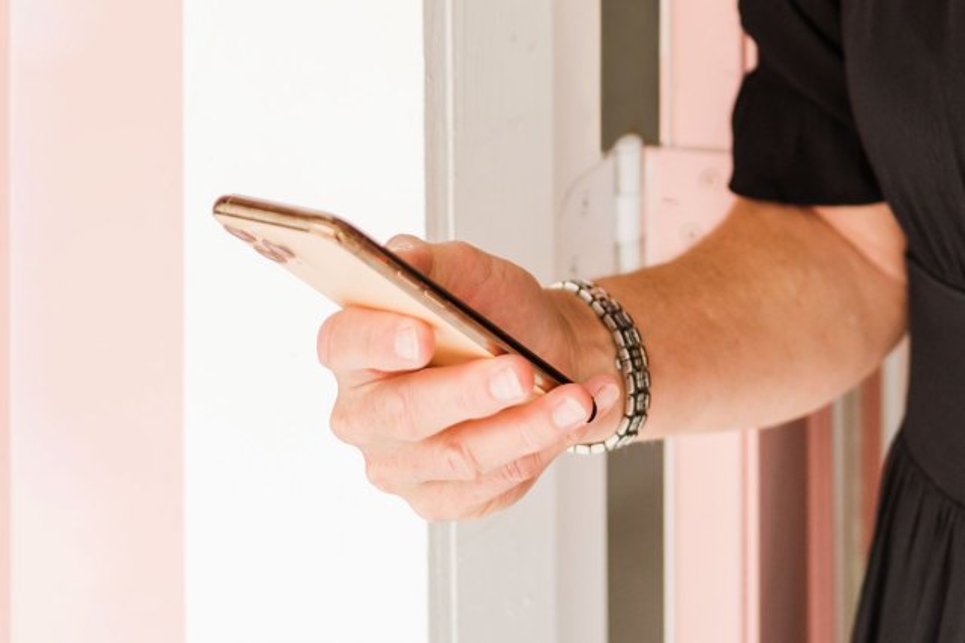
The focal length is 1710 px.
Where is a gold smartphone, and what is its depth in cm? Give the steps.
Pixel: (368, 279)
Opposite edges: (220, 198), (567, 382)
Size in the image = √((567 - 220)² + (382 - 198)²) = 393 px
True size ≈ 13.1 cm
Depth = focal length × true size / size in the image = 1710 × 13.1 / 393 = 57.0 cm
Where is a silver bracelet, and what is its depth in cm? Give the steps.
Pixel: (624, 364)
Opposite edges: (602, 289), (632, 441)
Size in the image = √((632 - 602)² + (441 - 289)²) = 155 px
True size ≈ 6.6 cm
Depth = focal length × true size / size in the image = 1710 × 6.6 / 155 = 72.8 cm
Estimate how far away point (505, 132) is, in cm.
83.1
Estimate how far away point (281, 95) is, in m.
0.78
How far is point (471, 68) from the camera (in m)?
0.80
